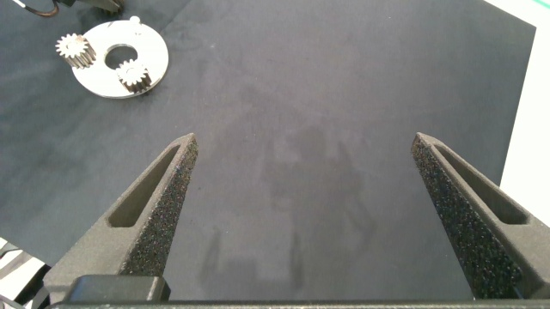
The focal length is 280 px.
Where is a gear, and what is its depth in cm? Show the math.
Position in the image: (75, 50)
Opposite edges: (66, 61), (87, 39)
Size in pixels = √((87 - 66)² + (61 - 39)²) = 30 px
True size ≈ 4.3 cm
Depth = focal length · true size / size in pixels = 280 · 4.3 / 30 = 40.1 cm
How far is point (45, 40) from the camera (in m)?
0.43
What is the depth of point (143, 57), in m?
0.43
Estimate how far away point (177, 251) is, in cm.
36.4
